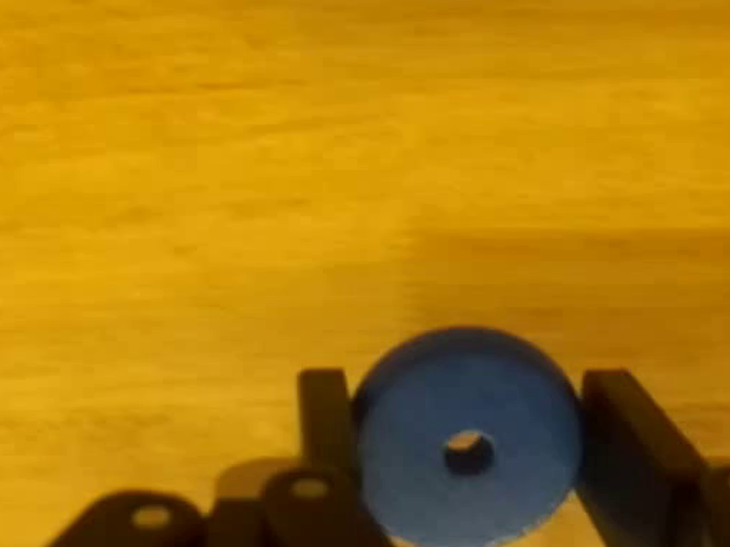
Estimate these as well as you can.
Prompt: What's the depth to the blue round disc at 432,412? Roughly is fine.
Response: 0.16 meters.

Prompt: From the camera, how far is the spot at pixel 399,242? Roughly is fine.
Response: 0.25 meters.

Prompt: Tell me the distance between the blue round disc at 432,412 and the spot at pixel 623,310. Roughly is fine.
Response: 0.11 meters.

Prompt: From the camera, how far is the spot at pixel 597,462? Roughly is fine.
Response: 0.16 meters.

